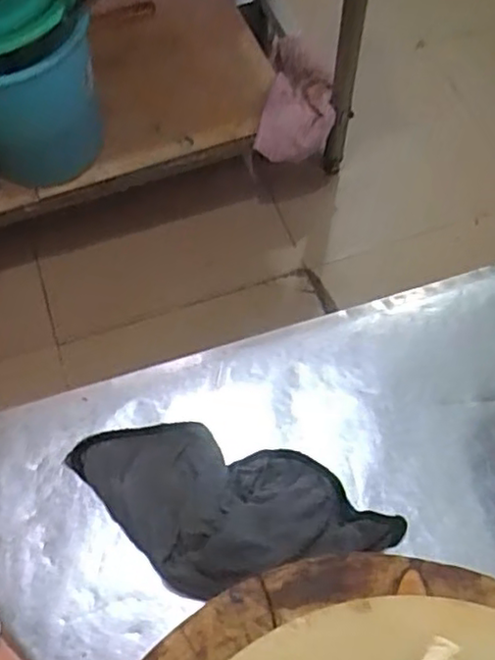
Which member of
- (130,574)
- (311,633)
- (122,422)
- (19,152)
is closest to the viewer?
(311,633)

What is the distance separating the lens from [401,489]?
56.6 centimetres

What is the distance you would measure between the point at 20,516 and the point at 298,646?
26.5 centimetres

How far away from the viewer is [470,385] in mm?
616

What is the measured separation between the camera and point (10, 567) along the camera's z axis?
21.31 inches

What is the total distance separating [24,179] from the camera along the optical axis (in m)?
1.477

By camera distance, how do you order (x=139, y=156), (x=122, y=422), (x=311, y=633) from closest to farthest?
(x=311, y=633) < (x=122, y=422) < (x=139, y=156)

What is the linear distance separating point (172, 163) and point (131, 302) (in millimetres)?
491

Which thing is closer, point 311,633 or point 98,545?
point 311,633

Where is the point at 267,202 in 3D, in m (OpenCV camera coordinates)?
(0.052, -0.335, 1.801)

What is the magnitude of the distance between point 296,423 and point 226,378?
80 mm

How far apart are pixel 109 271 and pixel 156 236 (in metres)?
0.170

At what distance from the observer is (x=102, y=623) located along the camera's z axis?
51.7 cm

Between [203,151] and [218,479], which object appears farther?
[203,151]

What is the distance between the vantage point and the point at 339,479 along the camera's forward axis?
565 mm

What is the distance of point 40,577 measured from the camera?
21.00 inches

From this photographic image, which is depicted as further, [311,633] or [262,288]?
[262,288]

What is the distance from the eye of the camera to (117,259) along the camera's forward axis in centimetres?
186.8

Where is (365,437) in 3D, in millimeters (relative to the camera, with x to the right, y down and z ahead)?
(102, 94, 586)

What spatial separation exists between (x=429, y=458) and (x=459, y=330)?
133 mm

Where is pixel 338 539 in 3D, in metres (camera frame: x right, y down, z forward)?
(0.073, 0.167, 0.534)

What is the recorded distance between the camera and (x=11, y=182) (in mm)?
1473

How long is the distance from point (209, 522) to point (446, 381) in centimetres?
25.2
